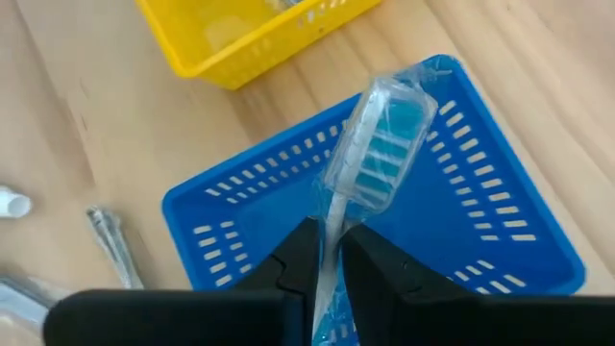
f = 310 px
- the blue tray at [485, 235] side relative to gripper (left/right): right
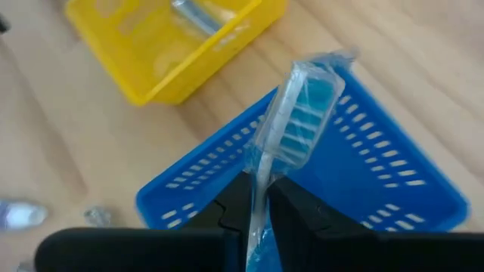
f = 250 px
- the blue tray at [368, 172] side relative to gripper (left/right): right
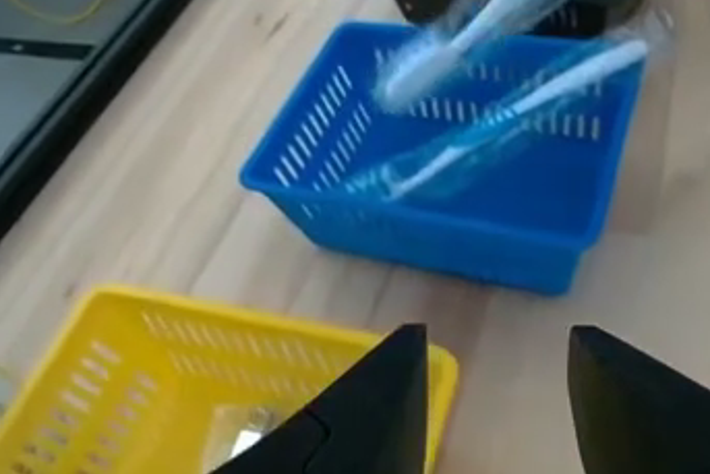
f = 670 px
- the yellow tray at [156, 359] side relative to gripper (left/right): left
